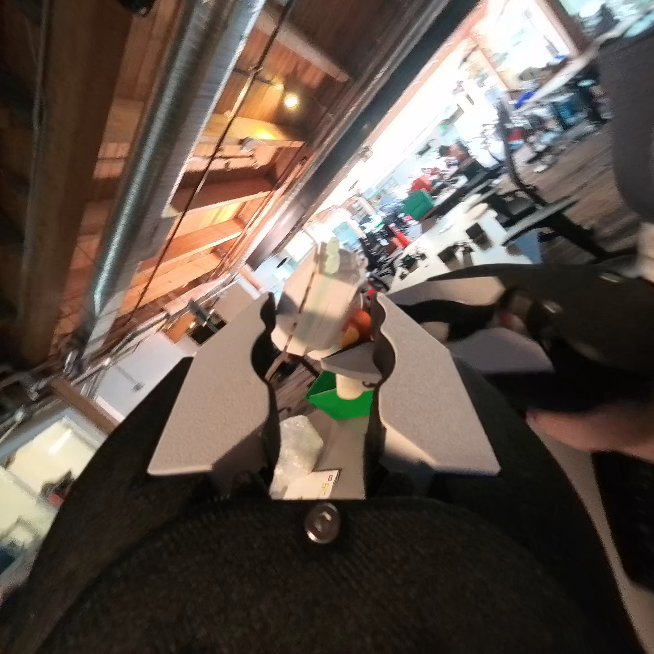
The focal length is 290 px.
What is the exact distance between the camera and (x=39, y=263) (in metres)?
2.781

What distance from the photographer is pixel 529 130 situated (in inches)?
168.59

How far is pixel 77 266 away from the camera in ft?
12.560

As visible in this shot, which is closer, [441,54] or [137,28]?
[137,28]

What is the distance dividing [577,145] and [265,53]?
3.923 meters

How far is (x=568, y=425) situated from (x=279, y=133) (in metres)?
5.787

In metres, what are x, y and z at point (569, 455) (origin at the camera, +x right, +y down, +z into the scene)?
(0.245, 0.130, 0.296)

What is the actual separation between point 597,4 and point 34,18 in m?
6.360

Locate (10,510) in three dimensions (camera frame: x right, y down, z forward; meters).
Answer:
(-4.651, 2.694, 4.297)

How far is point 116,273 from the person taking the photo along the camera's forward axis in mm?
3212

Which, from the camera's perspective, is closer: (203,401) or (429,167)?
(203,401)

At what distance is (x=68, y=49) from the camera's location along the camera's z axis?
1.664 meters

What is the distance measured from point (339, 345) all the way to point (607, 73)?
106.2 centimetres

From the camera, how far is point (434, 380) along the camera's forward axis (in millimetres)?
85

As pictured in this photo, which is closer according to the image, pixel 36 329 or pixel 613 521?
pixel 613 521

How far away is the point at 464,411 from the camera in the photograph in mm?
75

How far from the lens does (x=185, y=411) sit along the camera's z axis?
0.245 feet

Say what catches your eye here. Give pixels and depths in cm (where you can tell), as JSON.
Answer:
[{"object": "clear plastic bag", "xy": [298, 446]}, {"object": "green bin", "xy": [336, 401]}, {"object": "lego model", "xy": [317, 311], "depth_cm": 12.7}, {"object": "white booklet", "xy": [317, 484], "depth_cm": 59.5}]
